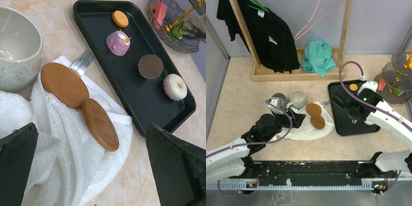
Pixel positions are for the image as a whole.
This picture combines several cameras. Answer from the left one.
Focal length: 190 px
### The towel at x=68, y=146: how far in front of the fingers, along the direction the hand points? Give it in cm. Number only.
1.1

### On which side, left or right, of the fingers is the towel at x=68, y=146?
left

